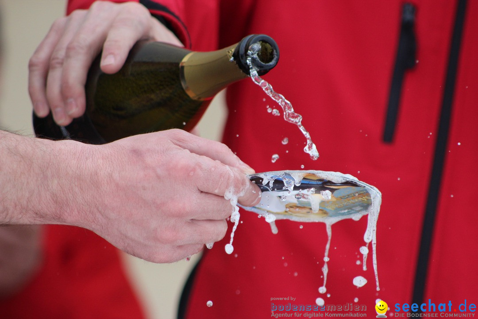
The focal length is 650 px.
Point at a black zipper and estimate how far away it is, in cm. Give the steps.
Pixel: (400, 68)
Edge pixels: (387, 141), (412, 5)
Span in the image = sqrt((412 - 387)^2 + (141 - 5)^2) = 138 px
Real span ≈ 13.3 cm
Distance from the camera = focal length * real span / span in the image = 650 * 13.3 / 138 = 62.6 cm
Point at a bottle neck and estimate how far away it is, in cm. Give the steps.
Pixel: (226, 66)
Edge pixels: (181, 83), (277, 47)
Span in the image = sqrt((277 - 181)^2 + (83 - 47)^2) = 103 px
Real span ≈ 8.2 cm
Distance from the camera = focal length * real span / span in the image = 650 * 8.2 / 103 = 51.7 cm
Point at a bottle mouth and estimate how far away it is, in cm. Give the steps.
Pixel: (259, 53)
Edge pixels: (232, 54), (278, 52)
Span in the image = sqrt((278 - 232)^2 + (54 - 52)^2) = 46 px
Real span ≈ 3.4 cm
Distance from the camera = focal length * real span / span in the image = 650 * 3.4 / 46 = 48.0 cm
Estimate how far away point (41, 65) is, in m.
0.554
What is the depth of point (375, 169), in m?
0.617
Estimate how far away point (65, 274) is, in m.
0.801
